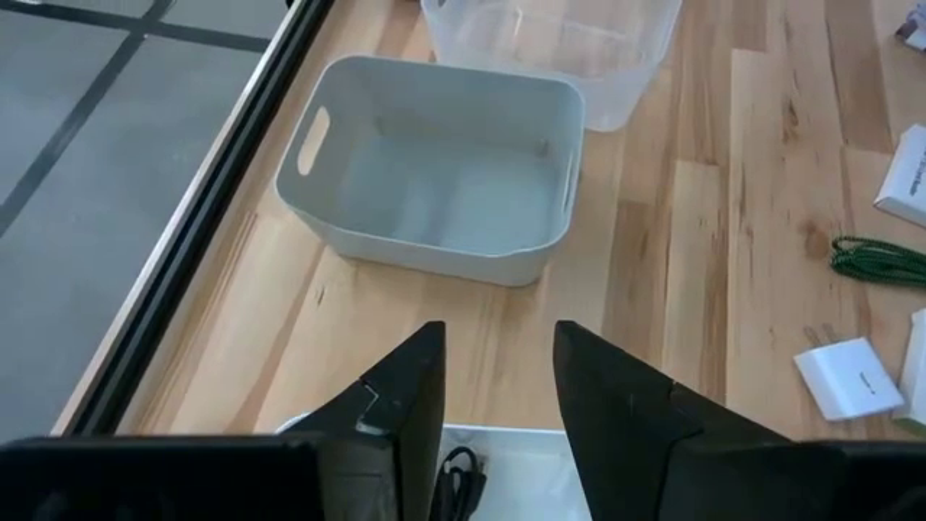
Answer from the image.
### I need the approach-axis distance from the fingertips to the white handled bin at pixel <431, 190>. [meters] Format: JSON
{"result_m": 0.289}

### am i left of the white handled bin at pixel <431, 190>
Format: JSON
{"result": false}

